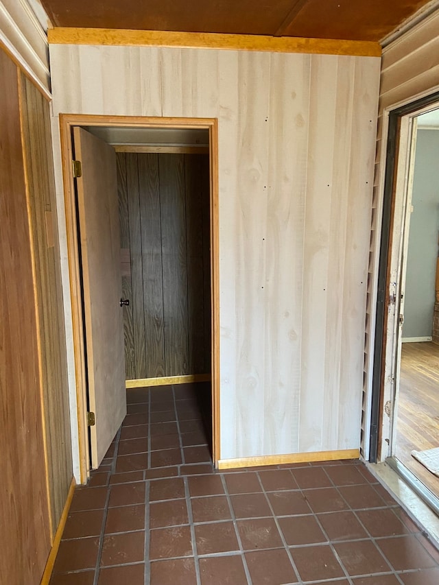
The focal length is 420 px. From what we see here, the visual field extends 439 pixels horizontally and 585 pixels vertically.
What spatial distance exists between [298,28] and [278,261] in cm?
118

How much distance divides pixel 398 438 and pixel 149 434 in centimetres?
170

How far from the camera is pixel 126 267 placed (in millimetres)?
3564

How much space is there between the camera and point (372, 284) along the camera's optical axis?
2.45 m

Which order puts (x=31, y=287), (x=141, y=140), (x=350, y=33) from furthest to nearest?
(x=141, y=140)
(x=350, y=33)
(x=31, y=287)

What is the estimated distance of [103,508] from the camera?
2168mm

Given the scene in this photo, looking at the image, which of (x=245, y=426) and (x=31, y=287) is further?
(x=245, y=426)

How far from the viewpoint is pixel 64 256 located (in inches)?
86.2

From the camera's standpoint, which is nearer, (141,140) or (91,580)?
(91,580)

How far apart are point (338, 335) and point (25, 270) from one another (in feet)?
5.74

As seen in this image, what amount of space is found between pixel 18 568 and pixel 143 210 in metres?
2.68

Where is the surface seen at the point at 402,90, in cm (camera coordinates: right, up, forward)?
(93, 103, 212)

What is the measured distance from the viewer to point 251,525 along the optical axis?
2.04m

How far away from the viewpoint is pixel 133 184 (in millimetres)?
3492

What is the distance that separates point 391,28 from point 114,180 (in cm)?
189

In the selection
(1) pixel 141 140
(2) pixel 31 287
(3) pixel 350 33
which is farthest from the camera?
(1) pixel 141 140

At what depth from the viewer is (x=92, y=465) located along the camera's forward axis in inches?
97.9

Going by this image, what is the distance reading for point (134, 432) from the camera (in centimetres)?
295

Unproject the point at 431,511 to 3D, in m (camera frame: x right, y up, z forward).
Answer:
(1.09, -1.13, 2.14)

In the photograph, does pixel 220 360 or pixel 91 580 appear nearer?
pixel 91 580

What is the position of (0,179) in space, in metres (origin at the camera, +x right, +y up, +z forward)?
(-0.68, 0.35, 1.29)

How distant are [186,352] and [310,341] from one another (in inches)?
62.6

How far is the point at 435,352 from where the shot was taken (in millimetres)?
4633
